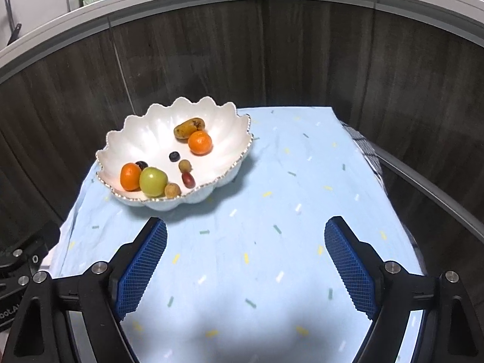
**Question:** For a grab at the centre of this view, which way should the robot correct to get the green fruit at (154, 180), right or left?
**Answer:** Left.

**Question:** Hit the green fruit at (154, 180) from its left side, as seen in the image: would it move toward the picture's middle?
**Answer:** Yes.

